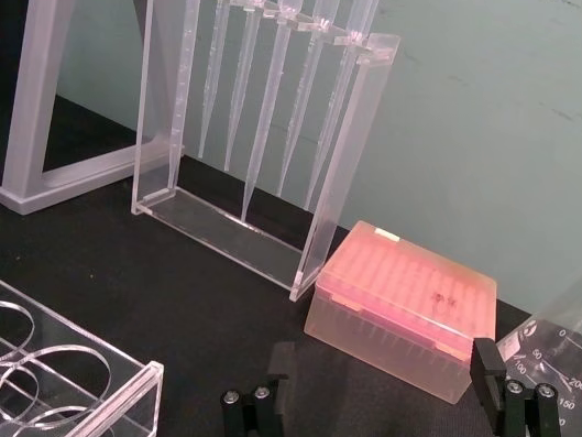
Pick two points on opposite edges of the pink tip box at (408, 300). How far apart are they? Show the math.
True size: about 9.1 cm
Edges: (377, 366), (431, 253)
Apparent size = sqrt((431 - 377)^2 + (366 - 253)^2) = 125 px
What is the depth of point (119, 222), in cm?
33.6
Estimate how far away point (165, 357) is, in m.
0.249
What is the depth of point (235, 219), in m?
0.371
